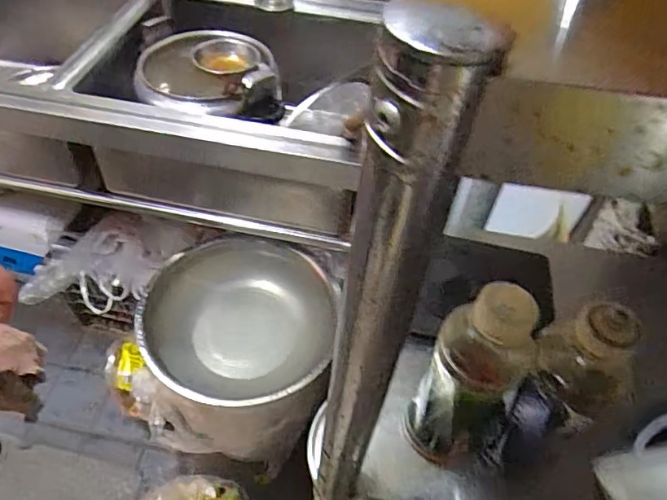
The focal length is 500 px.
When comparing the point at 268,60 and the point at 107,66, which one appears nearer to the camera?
the point at 268,60

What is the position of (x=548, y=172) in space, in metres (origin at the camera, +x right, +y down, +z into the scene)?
(0.069, -0.025, 0.163)

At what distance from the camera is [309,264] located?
1.065m

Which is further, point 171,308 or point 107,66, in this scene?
point 107,66

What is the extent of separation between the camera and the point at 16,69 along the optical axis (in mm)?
1318

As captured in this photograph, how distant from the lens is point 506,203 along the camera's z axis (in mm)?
983

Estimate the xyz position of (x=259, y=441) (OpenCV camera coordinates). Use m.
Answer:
(-0.148, 0.380, 0.984)

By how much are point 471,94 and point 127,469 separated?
1.325 metres

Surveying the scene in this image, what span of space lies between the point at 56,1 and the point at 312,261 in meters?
0.928

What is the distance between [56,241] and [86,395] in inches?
16.49

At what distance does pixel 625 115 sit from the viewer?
0.476 ft

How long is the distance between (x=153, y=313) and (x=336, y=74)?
676 mm

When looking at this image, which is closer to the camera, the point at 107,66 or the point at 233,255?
the point at 233,255

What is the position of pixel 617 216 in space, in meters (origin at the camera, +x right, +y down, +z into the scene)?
(0.420, -0.050, 0.758)

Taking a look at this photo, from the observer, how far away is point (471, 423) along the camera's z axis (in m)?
0.451

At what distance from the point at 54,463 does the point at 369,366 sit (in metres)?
1.255

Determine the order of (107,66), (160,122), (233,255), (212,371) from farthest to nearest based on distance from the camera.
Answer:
(107,66) > (233,255) > (212,371) > (160,122)

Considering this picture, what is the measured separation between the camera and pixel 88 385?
1.327m

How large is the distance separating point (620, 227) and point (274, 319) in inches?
24.94

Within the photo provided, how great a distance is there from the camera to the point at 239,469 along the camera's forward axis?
47.13 inches

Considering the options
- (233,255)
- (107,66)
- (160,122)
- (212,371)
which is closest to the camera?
(160,122)

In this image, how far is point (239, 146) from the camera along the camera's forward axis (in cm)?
77.8

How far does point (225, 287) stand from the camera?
1.047m
